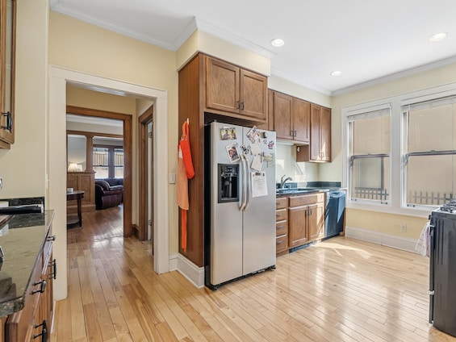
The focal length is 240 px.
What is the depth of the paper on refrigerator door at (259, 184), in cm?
277.0
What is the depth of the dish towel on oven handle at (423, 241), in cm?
193.8
